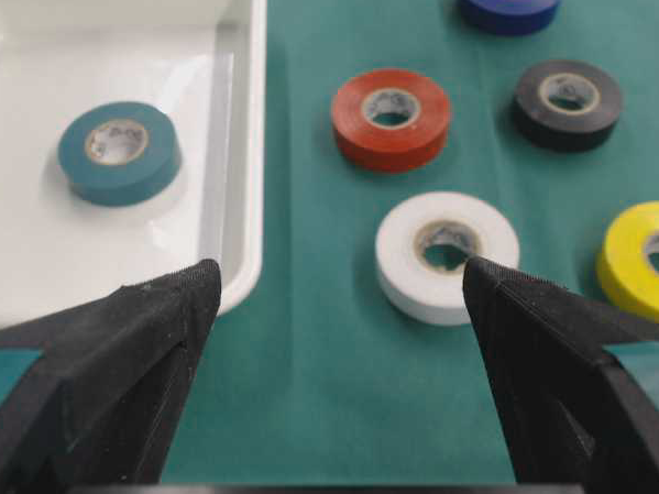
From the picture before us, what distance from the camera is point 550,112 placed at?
0.429 meters

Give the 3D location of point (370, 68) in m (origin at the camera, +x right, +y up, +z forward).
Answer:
(0.028, 0.123, 0.485)

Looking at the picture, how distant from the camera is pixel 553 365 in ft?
0.362

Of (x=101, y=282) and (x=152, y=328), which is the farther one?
(x=101, y=282)

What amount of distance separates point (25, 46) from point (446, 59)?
0.991 ft

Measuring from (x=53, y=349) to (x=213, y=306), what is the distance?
0.062 meters

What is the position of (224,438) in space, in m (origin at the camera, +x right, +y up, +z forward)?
(-0.050, -0.092, 0.338)

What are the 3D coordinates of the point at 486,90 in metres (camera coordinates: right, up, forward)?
(0.105, 0.105, 0.469)

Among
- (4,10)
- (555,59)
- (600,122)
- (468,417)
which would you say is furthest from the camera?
(4,10)

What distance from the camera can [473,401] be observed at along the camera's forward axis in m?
0.344

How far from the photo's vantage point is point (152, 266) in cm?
39.4

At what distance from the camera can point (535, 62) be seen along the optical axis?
1.586 ft

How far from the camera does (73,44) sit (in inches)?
19.91

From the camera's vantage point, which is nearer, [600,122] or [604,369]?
[604,369]

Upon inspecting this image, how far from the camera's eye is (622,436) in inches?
3.51

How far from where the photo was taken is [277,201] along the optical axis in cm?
42.0

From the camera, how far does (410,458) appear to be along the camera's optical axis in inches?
12.95

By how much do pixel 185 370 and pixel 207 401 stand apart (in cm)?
21.4

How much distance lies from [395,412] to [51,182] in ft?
0.830

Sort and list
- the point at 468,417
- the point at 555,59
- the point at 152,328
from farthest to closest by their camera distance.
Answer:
the point at 555,59 → the point at 468,417 → the point at 152,328

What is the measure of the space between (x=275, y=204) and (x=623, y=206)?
205 millimetres

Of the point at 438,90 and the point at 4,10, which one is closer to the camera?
the point at 438,90
